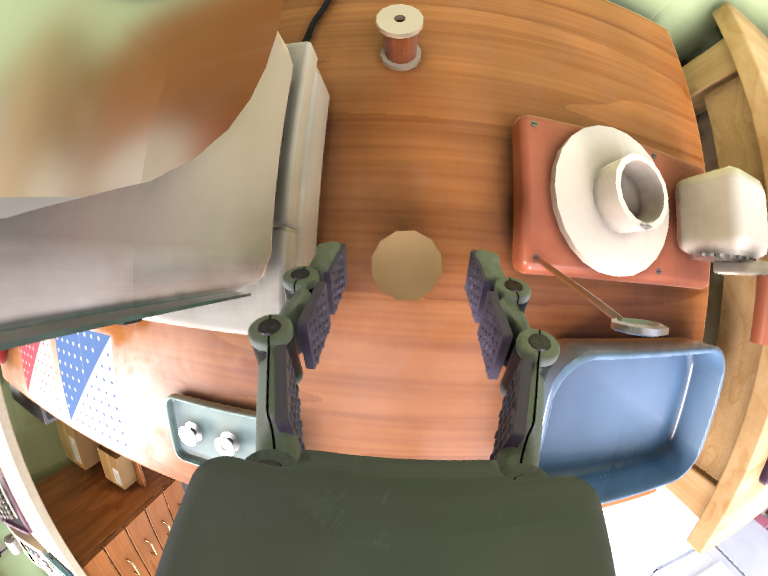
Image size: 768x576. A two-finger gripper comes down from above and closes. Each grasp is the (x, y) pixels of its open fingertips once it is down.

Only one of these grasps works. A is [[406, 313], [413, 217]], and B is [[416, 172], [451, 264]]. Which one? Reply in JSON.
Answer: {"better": "A", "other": "slips"}

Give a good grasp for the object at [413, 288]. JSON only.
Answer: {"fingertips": [[391, 218], [420, 313]]}

